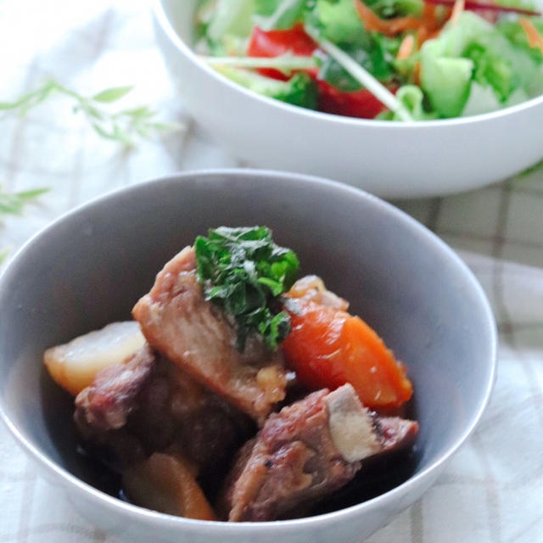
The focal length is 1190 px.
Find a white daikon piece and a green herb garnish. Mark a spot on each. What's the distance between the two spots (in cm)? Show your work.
White daikon piece: pixel (92, 355), depth ≈ 32.6 cm
Green herb garnish: pixel (248, 279), depth ≈ 30.3 cm
Difference in the image plane ≈ 4.8 cm
Depth difference = 32.6 - 30.3 = 2.3 cm
Total distance = √(difference in the image plane² + depth difference²) = √(4.8² + 2.3²) = 5.3 cm
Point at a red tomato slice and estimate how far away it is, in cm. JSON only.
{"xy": [280, 46], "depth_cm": 44.9}
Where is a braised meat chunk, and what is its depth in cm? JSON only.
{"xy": [307, 454], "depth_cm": 28.8}
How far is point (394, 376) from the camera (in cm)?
32.0
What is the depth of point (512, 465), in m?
0.342
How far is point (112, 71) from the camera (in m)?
0.492
